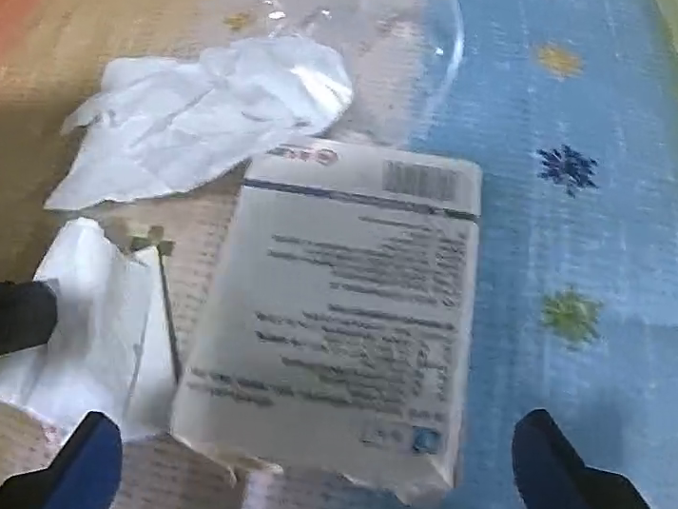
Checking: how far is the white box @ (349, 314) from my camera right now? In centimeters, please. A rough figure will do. Roughly 15 centimeters.
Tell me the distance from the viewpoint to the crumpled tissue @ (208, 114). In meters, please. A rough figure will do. Depth: 0.20 meters.
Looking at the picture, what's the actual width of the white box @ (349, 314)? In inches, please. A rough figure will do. The white box @ (349, 314): about 3 inches.
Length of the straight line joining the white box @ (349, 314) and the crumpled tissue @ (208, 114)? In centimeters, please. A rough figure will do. Approximately 9 centimeters.
